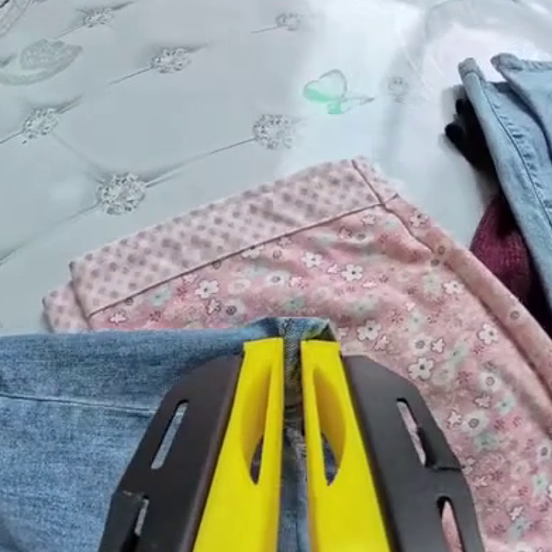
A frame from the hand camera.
The distance from the camera to the pink floral garment near x=444, y=340 is 207 millimeters.
Pixel x=197, y=247 has a depth from the camera of 240 millimeters.
Of pixel x=549, y=276 and pixel x=441, y=213, the one nearer the lens is pixel x=549, y=276.
Out of pixel x=523, y=366 and pixel x=425, y=175, the one further from the camera is pixel x=425, y=175.
Pixel x=479, y=303 lies at roughly 214 millimeters from the camera.
